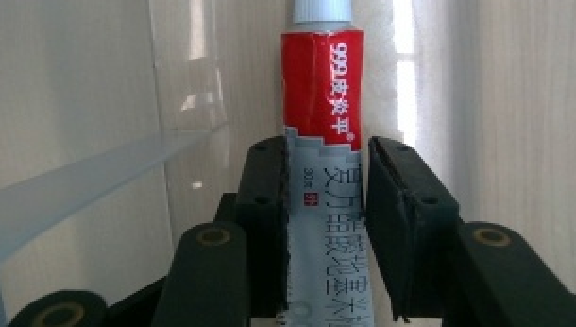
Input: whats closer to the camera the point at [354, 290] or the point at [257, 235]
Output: Looks like the point at [257, 235].
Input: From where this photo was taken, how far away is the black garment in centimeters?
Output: I'd need a view that shows the black garment, and this one doesn't.
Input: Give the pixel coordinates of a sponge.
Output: This photo doesn't show any sponge.
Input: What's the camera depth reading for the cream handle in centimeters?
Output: I can't spot any cream handle.
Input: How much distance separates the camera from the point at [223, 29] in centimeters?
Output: Somewhere near 11.9 cm.
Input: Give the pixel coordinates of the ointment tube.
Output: [321, 146]
